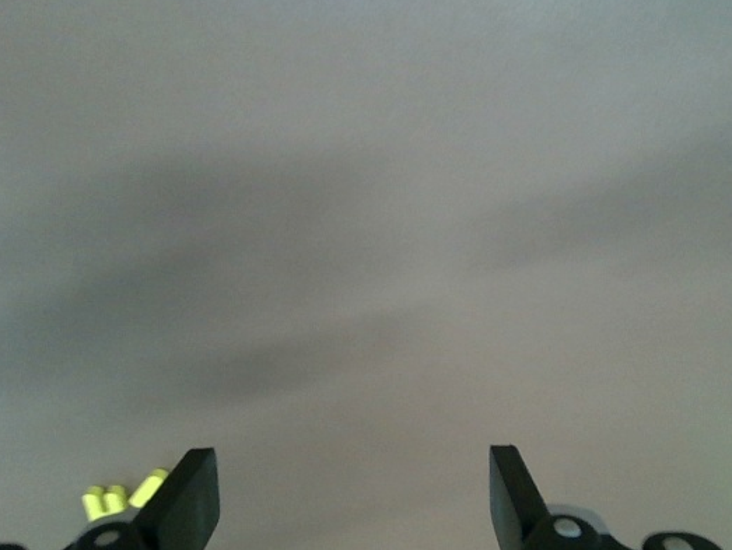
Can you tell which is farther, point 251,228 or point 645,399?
point 645,399

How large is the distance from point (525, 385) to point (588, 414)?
0.050 metres

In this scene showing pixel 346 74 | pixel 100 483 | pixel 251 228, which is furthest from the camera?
pixel 100 483

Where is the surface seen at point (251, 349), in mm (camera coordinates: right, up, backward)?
(-70, -45, -335)

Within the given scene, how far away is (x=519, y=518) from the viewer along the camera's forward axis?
115 millimetres

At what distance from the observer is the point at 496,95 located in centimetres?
27.5

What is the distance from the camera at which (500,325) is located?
1.071 feet

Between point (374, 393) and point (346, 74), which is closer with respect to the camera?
point (346, 74)

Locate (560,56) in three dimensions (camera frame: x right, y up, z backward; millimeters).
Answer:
(99, 111, -267)

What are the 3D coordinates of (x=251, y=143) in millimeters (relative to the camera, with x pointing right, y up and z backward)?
(-60, 70, -287)

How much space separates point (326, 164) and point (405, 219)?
0.172ft

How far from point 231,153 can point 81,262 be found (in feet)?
0.361

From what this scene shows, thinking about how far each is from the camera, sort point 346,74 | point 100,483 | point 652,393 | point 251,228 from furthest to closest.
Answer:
1. point 100,483
2. point 652,393
3. point 251,228
4. point 346,74

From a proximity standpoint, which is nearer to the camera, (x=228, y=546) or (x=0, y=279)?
(x=0, y=279)

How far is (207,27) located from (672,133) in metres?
0.247

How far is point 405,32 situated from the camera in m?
0.265

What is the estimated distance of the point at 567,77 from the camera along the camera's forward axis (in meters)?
0.271

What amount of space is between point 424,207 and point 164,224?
145 mm

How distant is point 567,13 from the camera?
25.9cm

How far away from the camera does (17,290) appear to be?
0.321 meters

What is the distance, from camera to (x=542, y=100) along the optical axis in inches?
10.84

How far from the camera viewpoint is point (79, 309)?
0.326 m

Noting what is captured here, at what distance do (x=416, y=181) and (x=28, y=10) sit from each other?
20.8 centimetres
